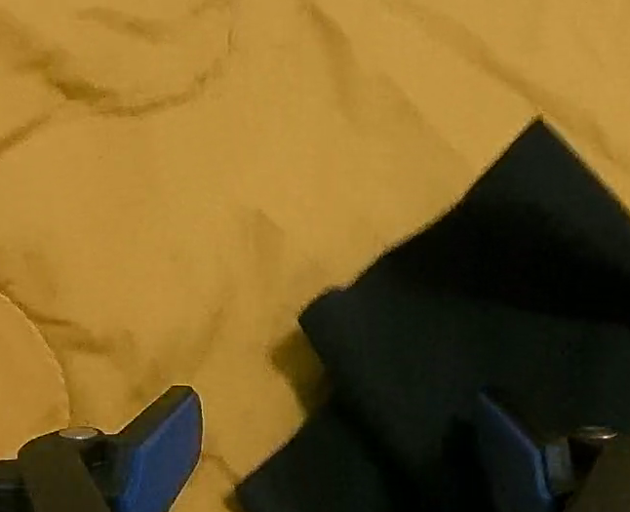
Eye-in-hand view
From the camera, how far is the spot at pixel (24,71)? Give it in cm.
19.9cm

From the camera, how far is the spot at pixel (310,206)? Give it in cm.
20.6cm

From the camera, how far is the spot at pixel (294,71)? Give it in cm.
23.6cm

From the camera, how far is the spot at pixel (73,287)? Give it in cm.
16.9cm

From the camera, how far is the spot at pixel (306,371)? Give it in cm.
17.8cm

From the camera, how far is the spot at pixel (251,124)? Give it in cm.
21.8cm

